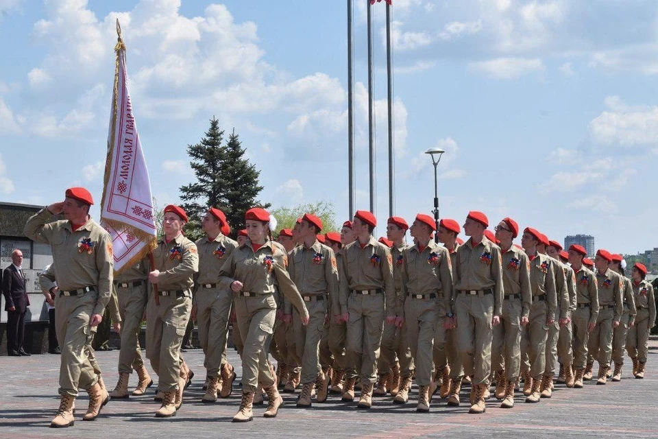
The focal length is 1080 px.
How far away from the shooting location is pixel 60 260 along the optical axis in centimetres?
1040

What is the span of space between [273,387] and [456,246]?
3229mm

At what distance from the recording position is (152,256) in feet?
41.3

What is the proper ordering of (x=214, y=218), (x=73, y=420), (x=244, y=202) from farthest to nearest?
(x=244, y=202) → (x=214, y=218) → (x=73, y=420)

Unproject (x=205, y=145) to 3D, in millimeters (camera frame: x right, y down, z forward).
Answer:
(-7607, -4573, 66688)

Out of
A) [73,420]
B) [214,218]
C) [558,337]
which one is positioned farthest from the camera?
[558,337]

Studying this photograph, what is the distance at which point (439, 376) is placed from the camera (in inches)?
558

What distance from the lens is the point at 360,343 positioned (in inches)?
504

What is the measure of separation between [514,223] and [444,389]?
230cm

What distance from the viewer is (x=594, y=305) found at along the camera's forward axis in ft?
56.7

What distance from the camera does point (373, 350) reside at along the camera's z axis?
502 inches

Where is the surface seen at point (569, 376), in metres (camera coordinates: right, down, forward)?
(3.69, 2.41, 16.61)

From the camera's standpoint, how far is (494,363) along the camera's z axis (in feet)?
44.5

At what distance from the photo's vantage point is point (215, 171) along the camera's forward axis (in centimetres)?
6688

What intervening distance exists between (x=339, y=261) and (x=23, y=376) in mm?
6467

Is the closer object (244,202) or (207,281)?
(207,281)

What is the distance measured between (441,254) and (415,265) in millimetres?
333

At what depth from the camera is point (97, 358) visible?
22094mm

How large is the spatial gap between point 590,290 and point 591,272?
304 mm

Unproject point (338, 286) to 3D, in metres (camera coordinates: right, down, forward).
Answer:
(0.11, 0.80, 12.98)

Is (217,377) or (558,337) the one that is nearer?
(217,377)

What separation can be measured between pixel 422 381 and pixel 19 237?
13735 millimetres

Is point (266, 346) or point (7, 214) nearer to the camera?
point (266, 346)
